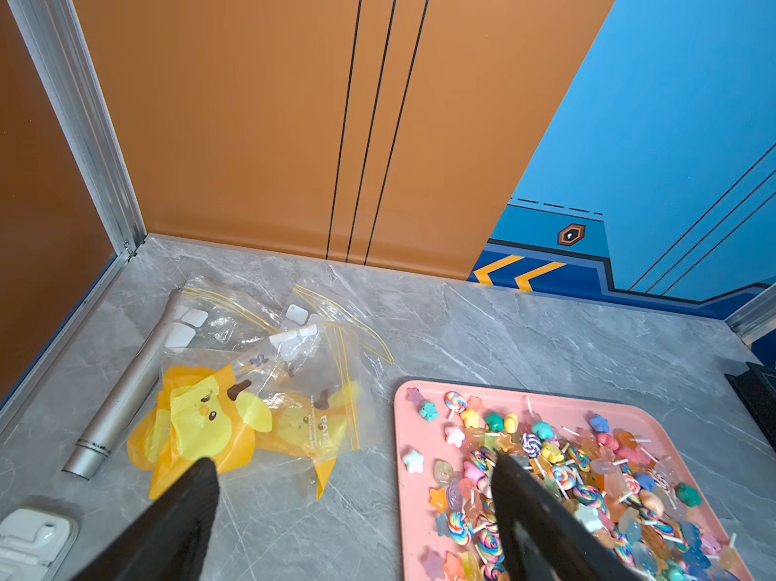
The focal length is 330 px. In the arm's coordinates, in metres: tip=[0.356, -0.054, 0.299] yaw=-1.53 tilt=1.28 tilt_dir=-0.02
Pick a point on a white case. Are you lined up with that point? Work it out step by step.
White case: pixel (18, 547)
Spot straight below the gripper: below the image
Error right in the image ≈ -0.226 m
Error up in the image ≈ 0.023 m
Image right, in the arm's axes = (cos(yaw), sin(yaw)) = (cos(-1.53), sin(-1.53)) = (0.041, -0.999)
Image up, in the arm's axes = (-sin(yaw), cos(yaw)) = (0.999, 0.041)
Move = error right × image right + error up × image up = -0.226 × (0.041, -0.999) + 0.023 × (0.999, 0.041) = (0.014, 0.227) m
Goal = tip + move = (0.356, -0.054) + (0.014, 0.227) = (0.370, 0.173) m
Length of the move = √(0.014² + 0.227²) = 0.227 m
Lined up (within 0.02 m)? 0.227 ≥ 0.02, so no
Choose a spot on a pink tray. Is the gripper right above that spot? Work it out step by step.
Pink tray: pixel (406, 456)
Spot straight below the gripper: below the image
Error right in the image ≈ 0.107 m
Error up in the image ≈ 0.109 m
Image right, in the arm's axes = (cos(yaw), sin(yaw)) = (cos(-1.53), sin(-1.53)) = (0.041, -0.999)
Image up, in the arm's axes = (-sin(yaw), cos(yaw)) = (0.999, 0.041)
Move = error right × image right + error up × image up = 0.107 × (0.041, -0.999) + 0.109 × (0.999, 0.041) = (0.113, -0.102) m
Goal = tip + move = (0.356, -0.054) + (0.113, -0.102) = (0.469, -0.156) m
Length of the move = √(0.113² + (-0.102)²) = 0.152 m
Lined up (within 0.02 m)? 0.152 ≥ 0.02, so no
